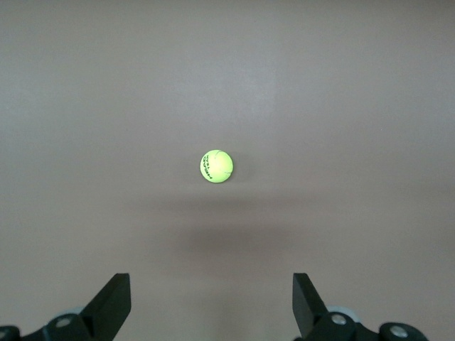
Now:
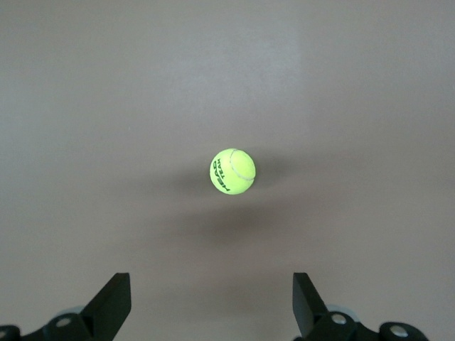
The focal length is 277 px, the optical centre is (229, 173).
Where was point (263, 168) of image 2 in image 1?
[239, 166]
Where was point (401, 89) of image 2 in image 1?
[342, 120]
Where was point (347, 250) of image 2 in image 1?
[297, 235]
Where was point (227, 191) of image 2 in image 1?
[210, 179]
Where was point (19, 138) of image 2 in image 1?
[67, 128]
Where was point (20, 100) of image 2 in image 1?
[73, 102]
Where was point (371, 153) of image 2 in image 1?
[319, 164]
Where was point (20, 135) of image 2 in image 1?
[68, 126]
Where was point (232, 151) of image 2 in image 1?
[217, 151]
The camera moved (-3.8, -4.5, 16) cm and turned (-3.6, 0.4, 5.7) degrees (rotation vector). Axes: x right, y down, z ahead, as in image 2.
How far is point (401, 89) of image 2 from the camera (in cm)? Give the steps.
Match in image 1: (342, 120)
Lens distortion: small
With the camera's turn undone = (342, 120) rotated by (3.6, -0.4, -5.7) degrees = (335, 91)
Shift in x = 335 - 401 = -66 px
Pixels from centre = 335 - 229 = 106 px
Depth = (focal length * move right - pixels from centre * move ahead) / shift = (277 * (-3.8) - 106 * 16) / (-66) = (-1052.6 - 1696) / (-66) = -2748.6 / (-66) = 41.6 cm
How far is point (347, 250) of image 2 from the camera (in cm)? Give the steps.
Match in image 1: (297, 235)
Lens distortion: small
With the camera's turn undone = (297, 235) rotated by (3.6, -0.4, -5.7) degrees = (299, 210)
Shift in x = 299 - 347 = -48 px
Pixels from centre = 299 - 229 = 70 px
Depth = (focal length * move right - pixels from centre * move ahead) / shift = (277 * (-3.8) - 70 * 16) / (-48) = (-1052.6 - 1120) / (-48) = -2172.6 / (-48) = 45.3 cm
